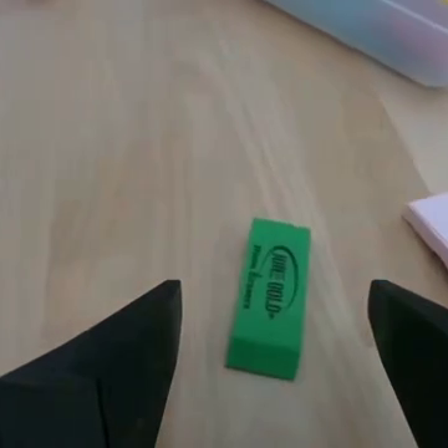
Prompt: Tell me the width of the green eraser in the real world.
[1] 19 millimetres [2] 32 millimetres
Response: 1

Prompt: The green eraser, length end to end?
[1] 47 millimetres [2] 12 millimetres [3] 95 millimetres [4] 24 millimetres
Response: 1

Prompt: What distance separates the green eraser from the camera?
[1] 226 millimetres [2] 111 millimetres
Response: 2

